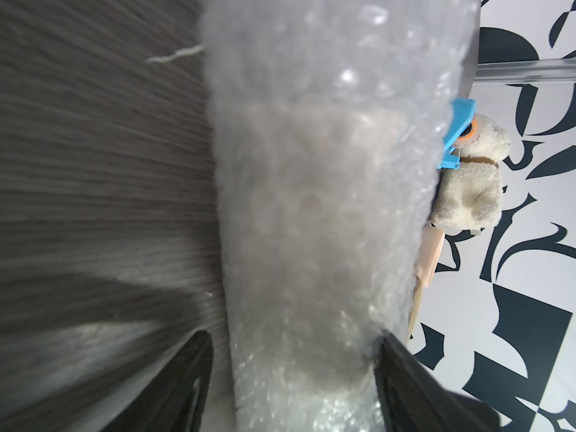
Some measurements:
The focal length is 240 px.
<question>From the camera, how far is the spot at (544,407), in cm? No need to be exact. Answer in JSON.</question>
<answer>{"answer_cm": 54}</answer>
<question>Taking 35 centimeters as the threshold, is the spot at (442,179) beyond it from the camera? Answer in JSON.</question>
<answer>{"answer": true}</answer>
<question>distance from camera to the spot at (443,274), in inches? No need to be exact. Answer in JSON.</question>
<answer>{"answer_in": 26}</answer>
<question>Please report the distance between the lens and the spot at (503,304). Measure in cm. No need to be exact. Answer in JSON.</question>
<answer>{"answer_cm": 59}</answer>
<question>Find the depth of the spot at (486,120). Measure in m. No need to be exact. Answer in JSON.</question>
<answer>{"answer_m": 0.48}</answer>
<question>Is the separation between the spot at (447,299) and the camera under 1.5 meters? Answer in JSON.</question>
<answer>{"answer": true}</answer>
